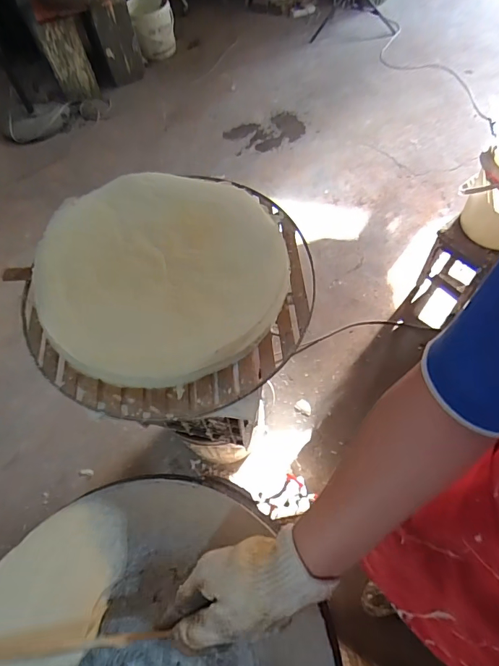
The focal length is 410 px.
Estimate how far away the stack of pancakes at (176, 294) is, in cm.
64.9
